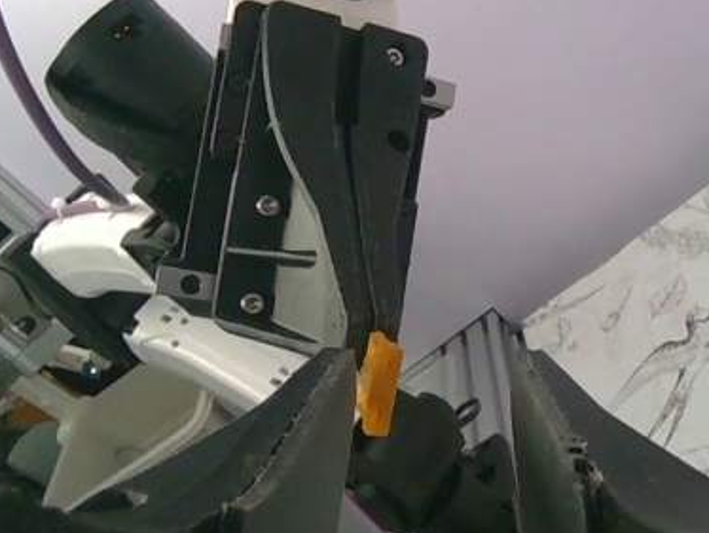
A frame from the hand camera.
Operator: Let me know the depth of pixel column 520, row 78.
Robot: It's roughly 70.1 cm from the lens.
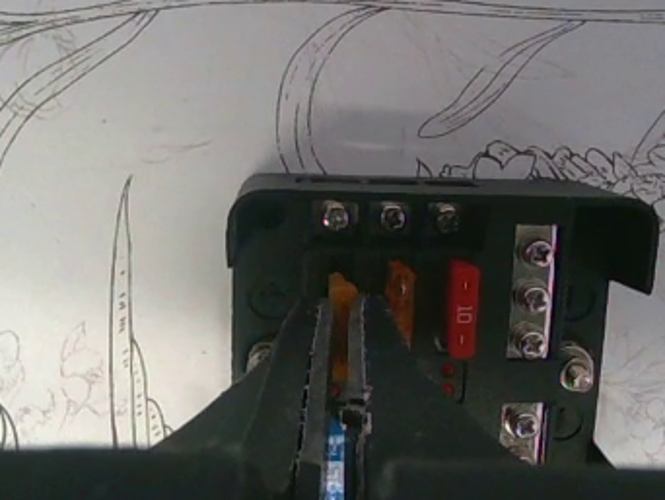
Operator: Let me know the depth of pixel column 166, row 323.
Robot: It's roughly 18.6 cm from the lens.
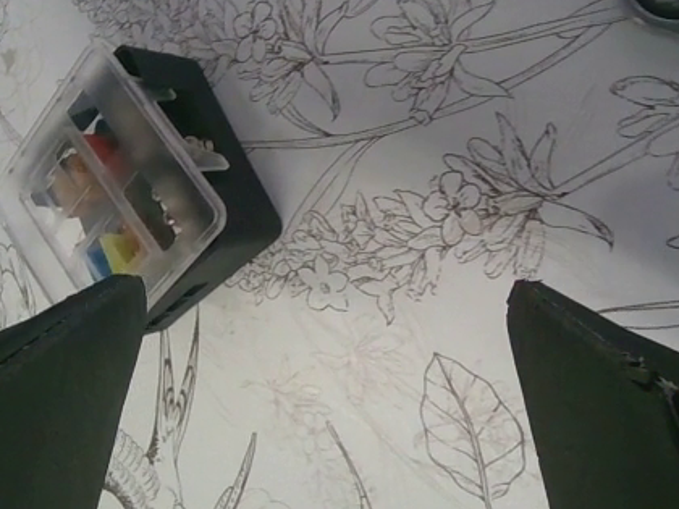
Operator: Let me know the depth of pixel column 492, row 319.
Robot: It's roughly 19.3 cm from the lens.
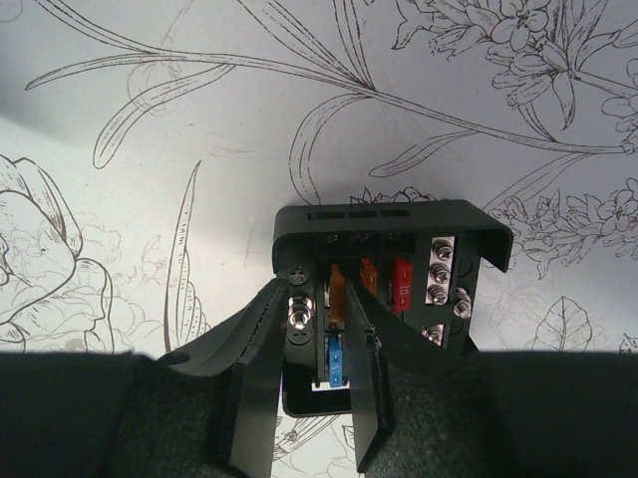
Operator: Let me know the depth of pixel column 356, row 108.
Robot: It's roughly 15.2 cm from the lens.
